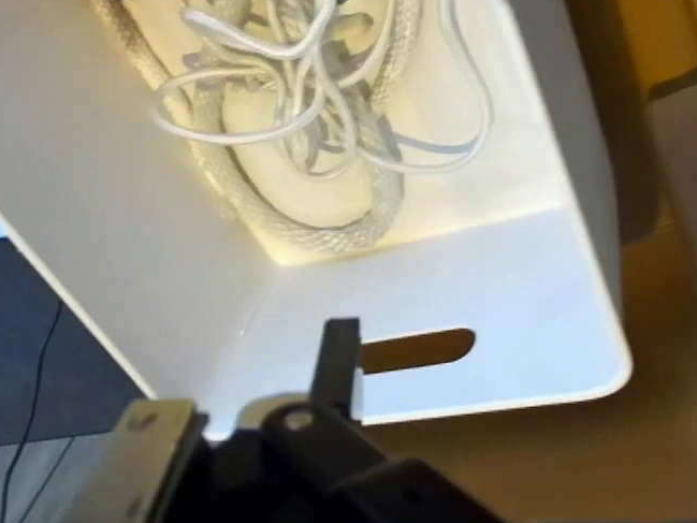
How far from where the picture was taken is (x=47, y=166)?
1.512ft

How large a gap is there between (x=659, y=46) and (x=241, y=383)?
1.083ft

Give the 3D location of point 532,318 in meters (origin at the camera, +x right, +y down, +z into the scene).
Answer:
(0.104, 0.032, 0.440)

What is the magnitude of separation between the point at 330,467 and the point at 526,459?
0.367m

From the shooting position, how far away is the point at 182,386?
518 mm

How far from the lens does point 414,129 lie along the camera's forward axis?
49.6 centimetres

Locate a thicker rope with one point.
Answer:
[406,18]

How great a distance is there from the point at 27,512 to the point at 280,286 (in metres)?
1.600

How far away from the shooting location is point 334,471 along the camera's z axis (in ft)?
0.345

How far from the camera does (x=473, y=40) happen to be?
447 mm

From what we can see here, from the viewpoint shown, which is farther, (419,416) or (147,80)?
(147,80)

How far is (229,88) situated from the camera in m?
0.520

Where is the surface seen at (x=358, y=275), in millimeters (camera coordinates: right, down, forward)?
(7, 10, 559)

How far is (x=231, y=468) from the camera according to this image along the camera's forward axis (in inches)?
4.62

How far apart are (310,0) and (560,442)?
0.293 meters

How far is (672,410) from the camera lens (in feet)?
1.320

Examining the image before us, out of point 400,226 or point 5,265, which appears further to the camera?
point 5,265

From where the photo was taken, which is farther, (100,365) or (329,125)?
(100,365)
